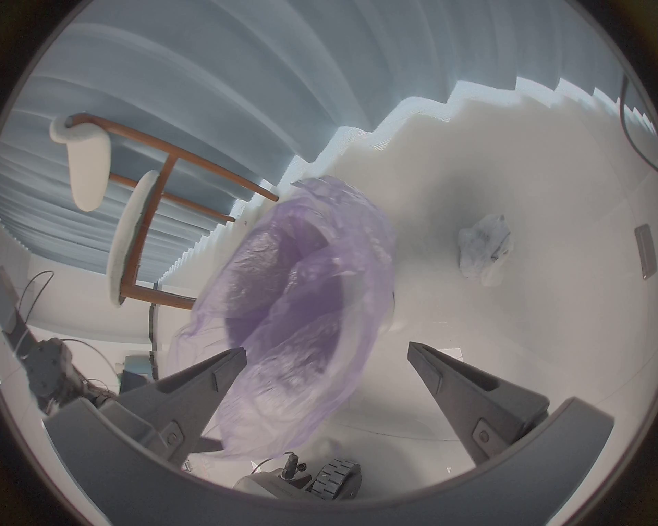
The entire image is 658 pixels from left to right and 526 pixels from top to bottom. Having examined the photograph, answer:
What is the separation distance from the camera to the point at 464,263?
0.264 metres

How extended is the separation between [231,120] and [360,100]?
37.9 cm

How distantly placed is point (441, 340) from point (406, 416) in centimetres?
17.8

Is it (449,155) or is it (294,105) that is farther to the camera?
(294,105)

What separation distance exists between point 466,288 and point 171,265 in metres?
2.386

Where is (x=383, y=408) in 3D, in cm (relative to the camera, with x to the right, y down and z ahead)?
(11.8, 31.4, 31.0)

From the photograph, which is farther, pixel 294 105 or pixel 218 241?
pixel 218 241

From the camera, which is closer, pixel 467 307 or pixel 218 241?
pixel 467 307

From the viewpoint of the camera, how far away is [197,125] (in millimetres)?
360

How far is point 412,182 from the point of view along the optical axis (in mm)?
385

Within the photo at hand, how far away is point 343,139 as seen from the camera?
0.547 m

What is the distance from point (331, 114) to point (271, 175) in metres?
0.308

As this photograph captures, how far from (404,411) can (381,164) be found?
0.599 meters

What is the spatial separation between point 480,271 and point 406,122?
0.474 meters

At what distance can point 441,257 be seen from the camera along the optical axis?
32.1 centimetres

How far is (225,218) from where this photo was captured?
80.3cm

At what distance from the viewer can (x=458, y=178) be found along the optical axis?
322 millimetres

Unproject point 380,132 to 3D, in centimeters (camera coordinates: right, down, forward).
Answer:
(16.0, -40.6, 46.9)

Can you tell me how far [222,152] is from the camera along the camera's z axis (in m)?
0.462

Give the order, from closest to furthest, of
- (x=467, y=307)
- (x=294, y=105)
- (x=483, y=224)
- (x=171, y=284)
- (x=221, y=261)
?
(x=483, y=224) < (x=467, y=307) < (x=294, y=105) < (x=221, y=261) < (x=171, y=284)

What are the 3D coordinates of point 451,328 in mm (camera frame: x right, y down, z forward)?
(229, 122, 284)

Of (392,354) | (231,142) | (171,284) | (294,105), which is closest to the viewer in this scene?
(392,354)

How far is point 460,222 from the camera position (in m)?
0.309
